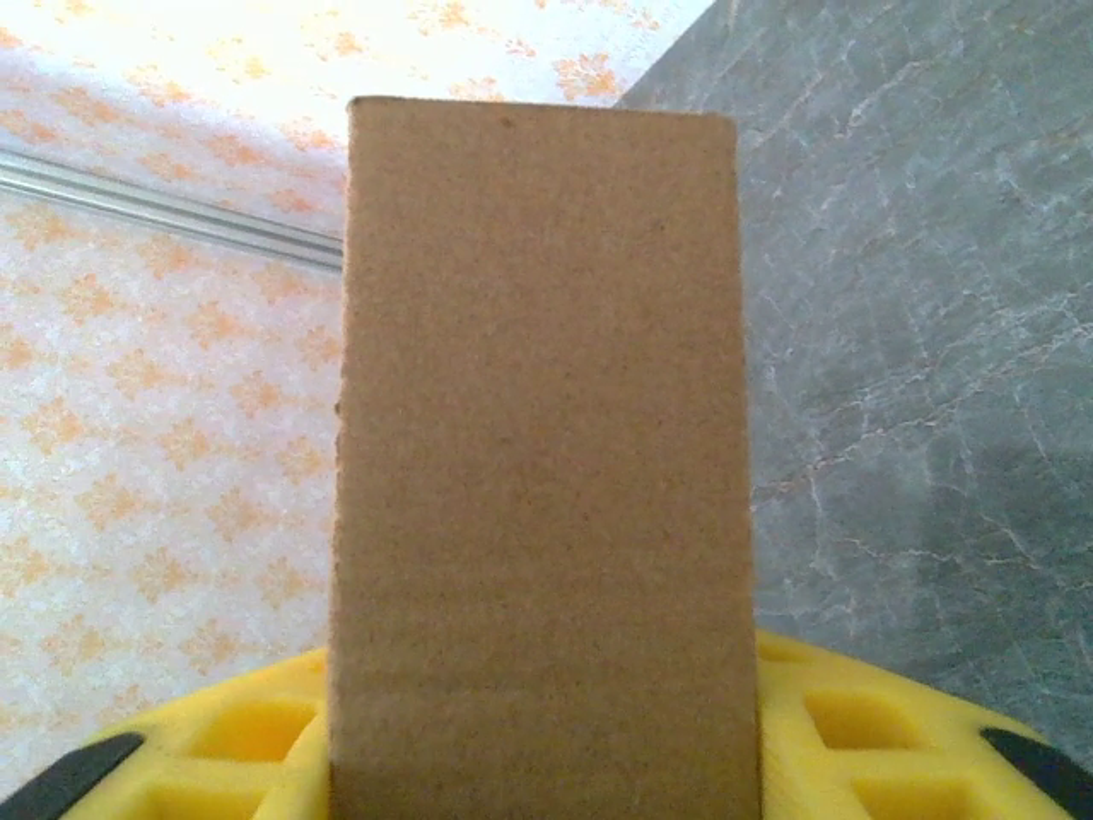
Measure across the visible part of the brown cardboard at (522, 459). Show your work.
Actual span: about 4.2 cm
Edges: (340, 459), (745, 459)
Apparent span = 745 - 340 = 405 px
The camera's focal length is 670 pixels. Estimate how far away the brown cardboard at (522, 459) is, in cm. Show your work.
Depth = focal length * actual span / apparent span = 670 * 4.2 / 405 = 6.9 cm
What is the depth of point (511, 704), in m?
0.067
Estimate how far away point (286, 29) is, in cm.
50.2
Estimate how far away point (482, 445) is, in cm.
6.8
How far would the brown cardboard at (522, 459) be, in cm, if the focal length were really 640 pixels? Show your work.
Depth = focal length * actual span / apparent span = 640 * 4.2 / 405 = 6.6 cm
